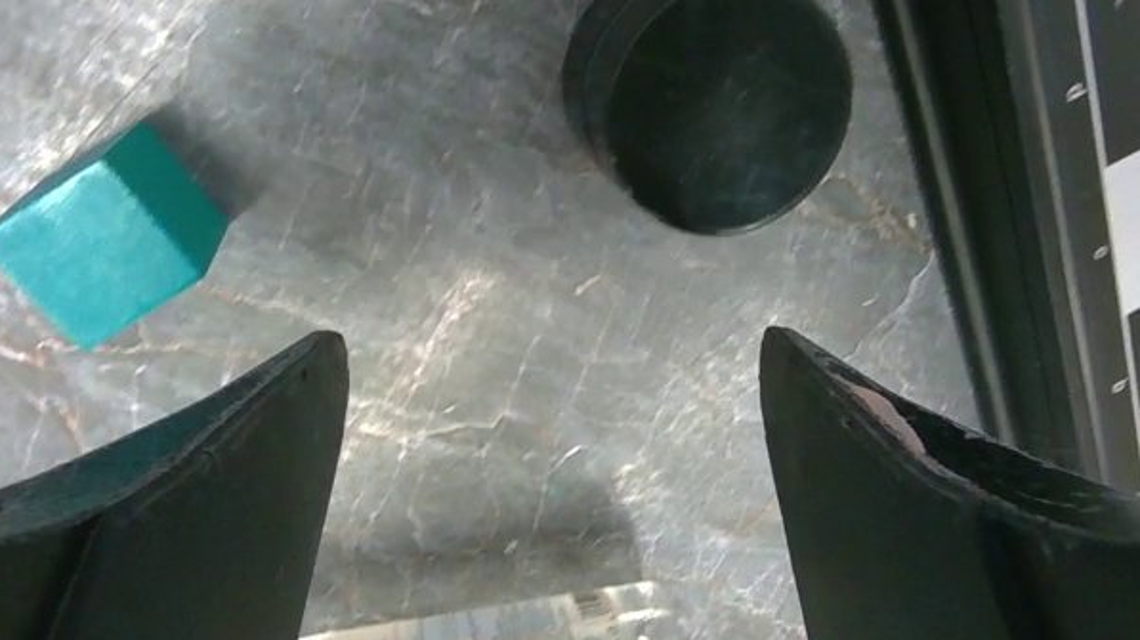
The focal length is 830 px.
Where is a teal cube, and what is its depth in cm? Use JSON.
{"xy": [105, 239], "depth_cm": 13.1}
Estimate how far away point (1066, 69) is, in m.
0.142
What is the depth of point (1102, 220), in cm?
15.7
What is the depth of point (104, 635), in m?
0.070
